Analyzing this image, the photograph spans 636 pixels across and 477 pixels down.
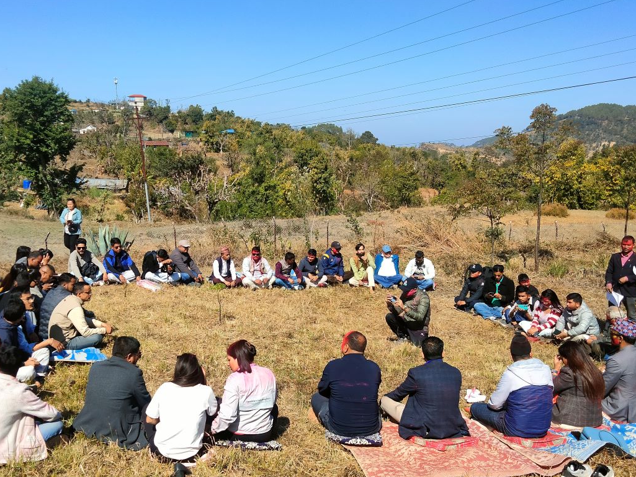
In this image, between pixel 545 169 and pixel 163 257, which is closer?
pixel 163 257

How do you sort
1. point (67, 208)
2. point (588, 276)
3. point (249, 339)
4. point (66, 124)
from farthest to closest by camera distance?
point (66, 124), point (588, 276), point (67, 208), point (249, 339)

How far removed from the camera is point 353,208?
92.5 ft

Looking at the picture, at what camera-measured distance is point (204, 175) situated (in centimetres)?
2961

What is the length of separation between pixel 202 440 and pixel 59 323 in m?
3.00

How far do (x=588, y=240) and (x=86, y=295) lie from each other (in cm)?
1579

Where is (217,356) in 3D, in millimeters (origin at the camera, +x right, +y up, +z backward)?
(-1375, -1609, -6911)

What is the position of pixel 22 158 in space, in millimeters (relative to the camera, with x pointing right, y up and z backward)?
(-16040, 4362, -27178)

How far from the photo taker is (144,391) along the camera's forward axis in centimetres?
449

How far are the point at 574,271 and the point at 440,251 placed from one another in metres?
3.50

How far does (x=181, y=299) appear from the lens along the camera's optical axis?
31.4 ft

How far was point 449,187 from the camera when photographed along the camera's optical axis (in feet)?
136

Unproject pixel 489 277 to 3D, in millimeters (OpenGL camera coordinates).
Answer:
(3059, -717, -9624)

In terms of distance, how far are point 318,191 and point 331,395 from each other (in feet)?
87.2

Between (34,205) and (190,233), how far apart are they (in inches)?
629

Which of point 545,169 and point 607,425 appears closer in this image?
point 607,425

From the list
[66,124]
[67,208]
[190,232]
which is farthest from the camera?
[66,124]

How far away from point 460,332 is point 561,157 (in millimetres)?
7888

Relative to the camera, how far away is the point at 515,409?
495 centimetres

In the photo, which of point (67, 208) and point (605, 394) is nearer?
point (605, 394)

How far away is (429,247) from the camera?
1573 centimetres

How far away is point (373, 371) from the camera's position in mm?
4661

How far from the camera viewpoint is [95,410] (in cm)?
437
